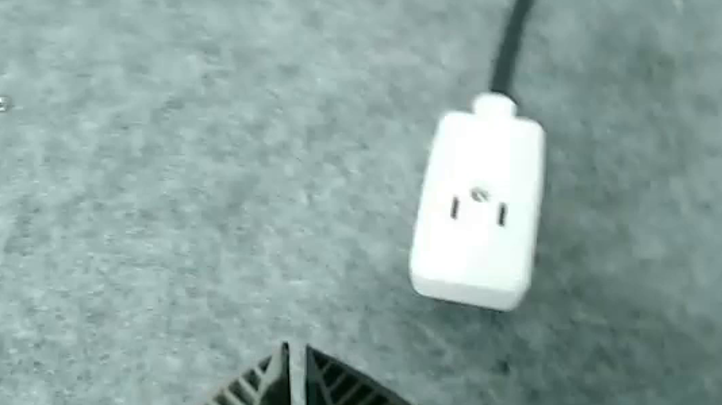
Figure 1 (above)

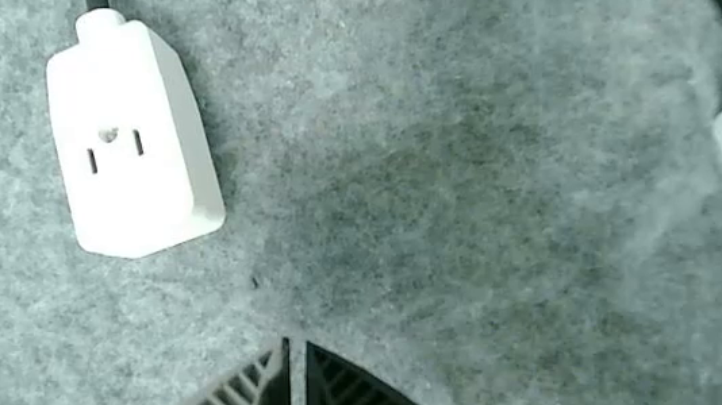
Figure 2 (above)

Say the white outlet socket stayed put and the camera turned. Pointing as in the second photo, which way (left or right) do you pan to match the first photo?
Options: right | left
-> left
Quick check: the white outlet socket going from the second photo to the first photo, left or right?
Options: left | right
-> right
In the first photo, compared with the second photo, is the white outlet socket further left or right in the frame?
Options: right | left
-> right
